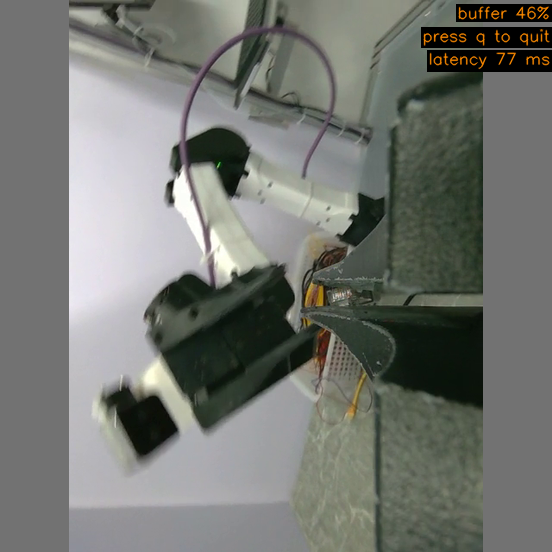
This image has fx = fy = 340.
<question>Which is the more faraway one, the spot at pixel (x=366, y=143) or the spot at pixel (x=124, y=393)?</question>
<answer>the spot at pixel (x=366, y=143)</answer>
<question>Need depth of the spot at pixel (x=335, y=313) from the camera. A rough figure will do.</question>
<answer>approx. 4 in</answer>
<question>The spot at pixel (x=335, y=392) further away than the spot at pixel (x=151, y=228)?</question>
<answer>no</answer>
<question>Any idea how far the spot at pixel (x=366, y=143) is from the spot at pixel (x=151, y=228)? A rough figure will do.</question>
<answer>approx. 23 in</answer>
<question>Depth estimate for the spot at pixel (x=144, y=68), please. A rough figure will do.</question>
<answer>approx. 29 in</answer>
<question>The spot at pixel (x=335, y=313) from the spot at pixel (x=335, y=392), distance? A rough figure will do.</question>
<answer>approx. 24 in</answer>
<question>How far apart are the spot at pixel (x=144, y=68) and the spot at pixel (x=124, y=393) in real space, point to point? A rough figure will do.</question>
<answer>approx. 29 in</answer>
